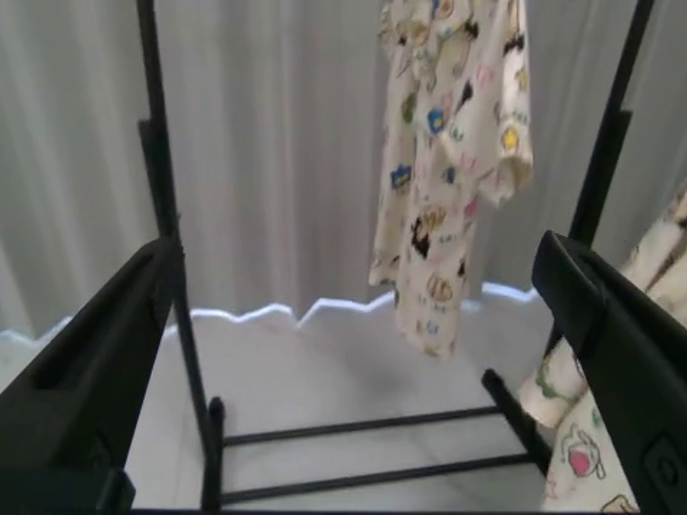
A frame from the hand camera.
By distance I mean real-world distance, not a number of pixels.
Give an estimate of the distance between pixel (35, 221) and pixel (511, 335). approximately 137 cm
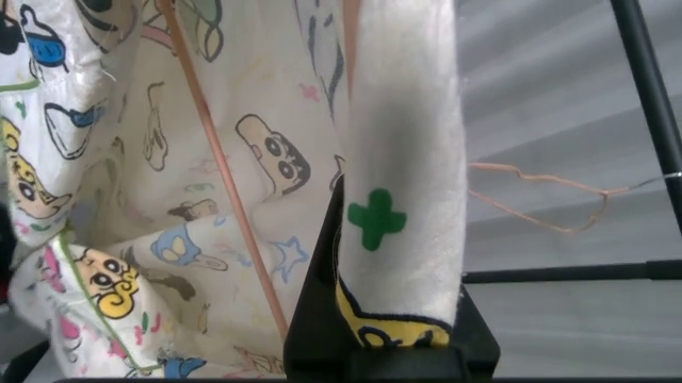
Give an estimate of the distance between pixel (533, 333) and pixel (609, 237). approximately 36 cm
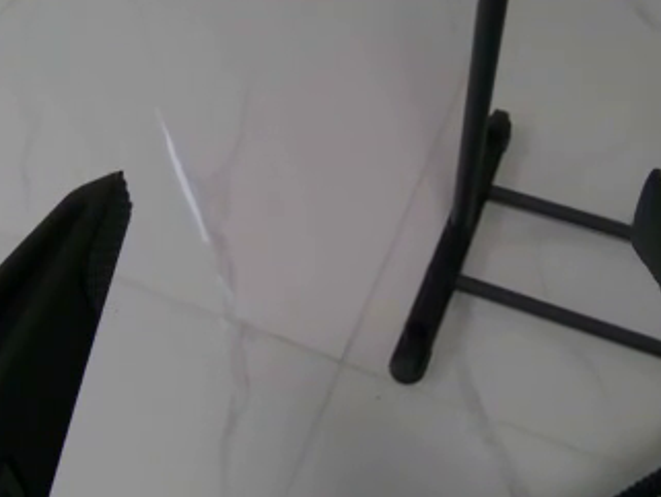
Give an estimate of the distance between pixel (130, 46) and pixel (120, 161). approximately 24 cm
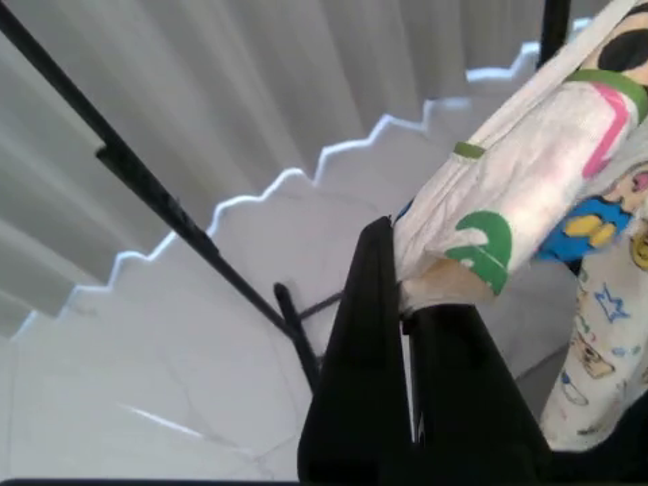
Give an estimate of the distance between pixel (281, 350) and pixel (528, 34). approximately 129 cm
